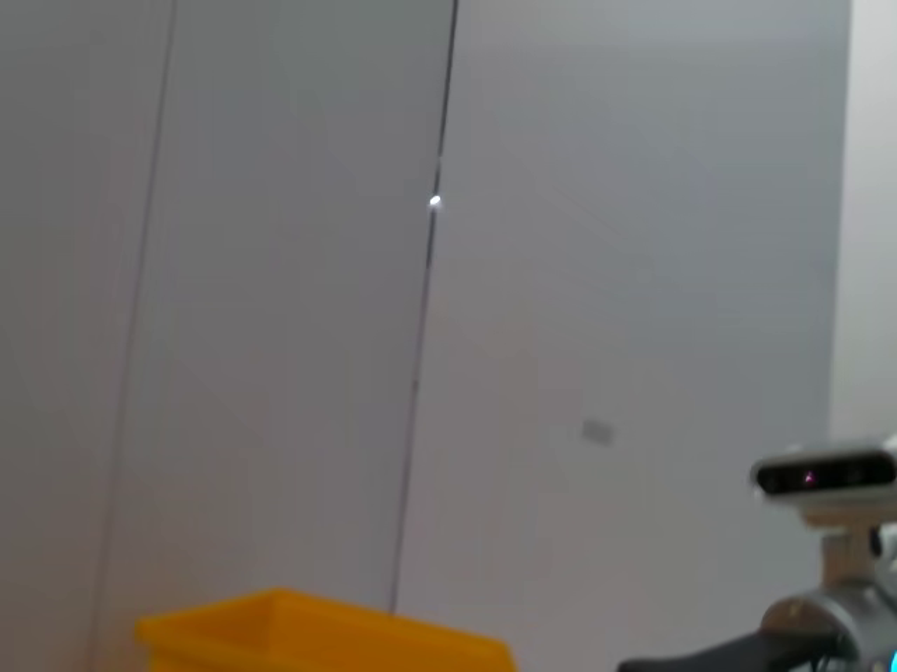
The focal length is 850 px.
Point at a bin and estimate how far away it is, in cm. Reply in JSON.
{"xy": [275, 630], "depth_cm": 60.6}
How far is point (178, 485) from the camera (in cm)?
59.1
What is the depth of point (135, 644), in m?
0.563
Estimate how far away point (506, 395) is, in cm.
87.7
